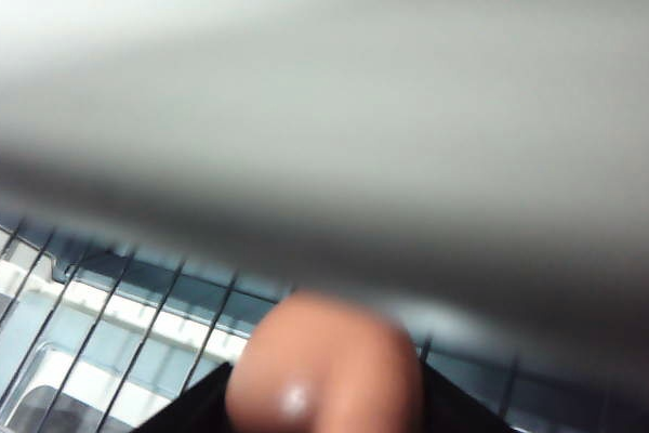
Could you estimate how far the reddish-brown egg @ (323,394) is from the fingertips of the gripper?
3.7 cm
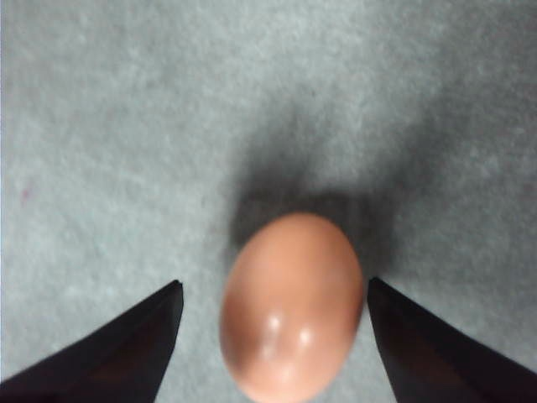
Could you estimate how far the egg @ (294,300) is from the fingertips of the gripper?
2.0 cm
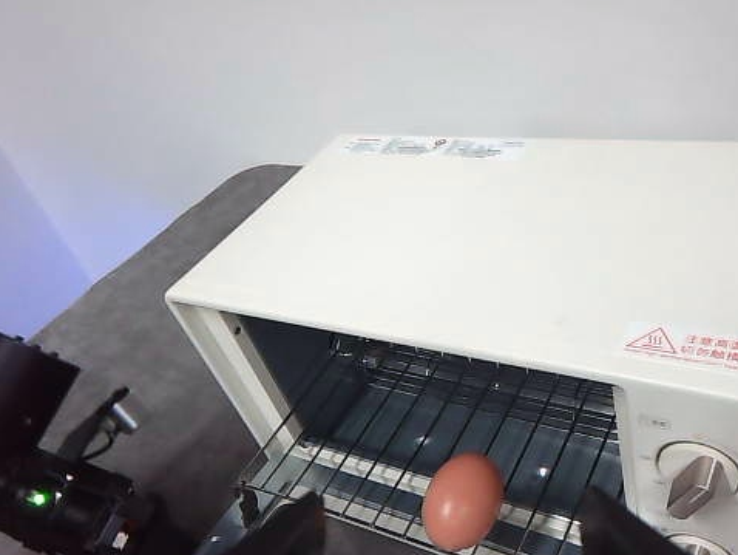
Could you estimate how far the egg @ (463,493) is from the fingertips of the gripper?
30.2 cm
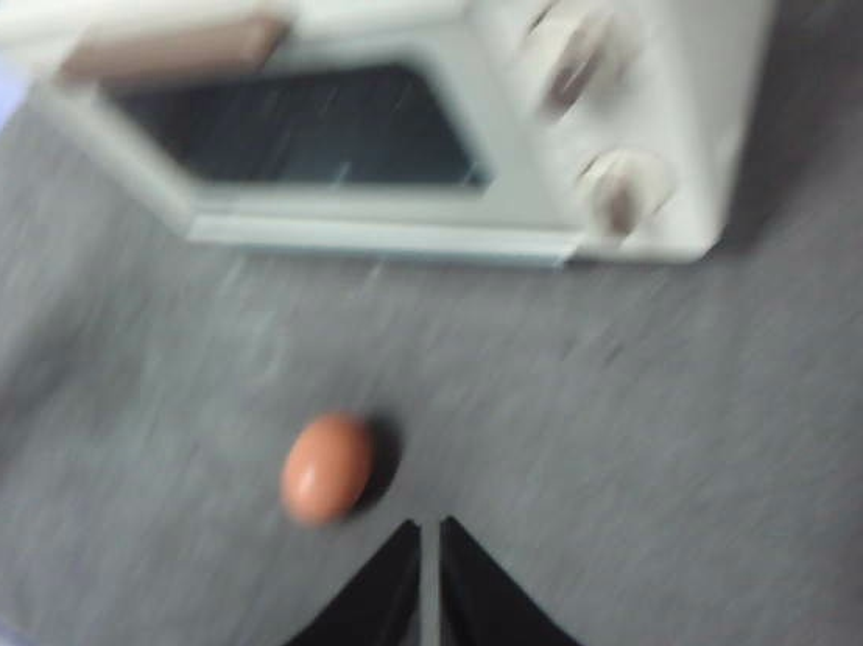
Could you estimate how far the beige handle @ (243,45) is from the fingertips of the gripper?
23.1 cm
